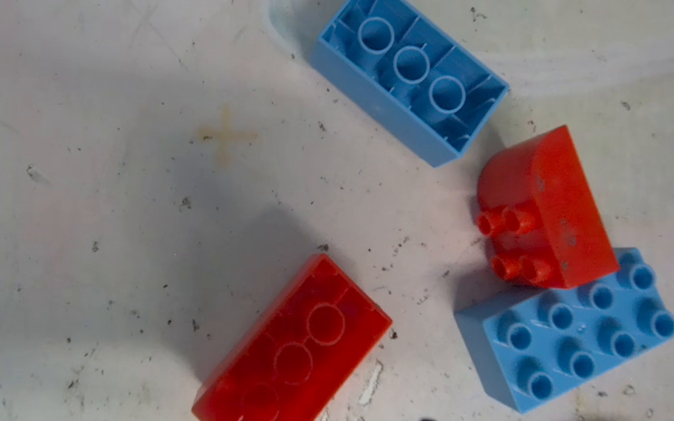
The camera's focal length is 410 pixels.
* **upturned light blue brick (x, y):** <411, 67>
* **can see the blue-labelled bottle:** No
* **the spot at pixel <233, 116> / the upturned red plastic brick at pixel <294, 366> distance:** 89 millimeters
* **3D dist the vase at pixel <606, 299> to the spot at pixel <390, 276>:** Not in frame
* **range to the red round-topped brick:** 153 millimeters
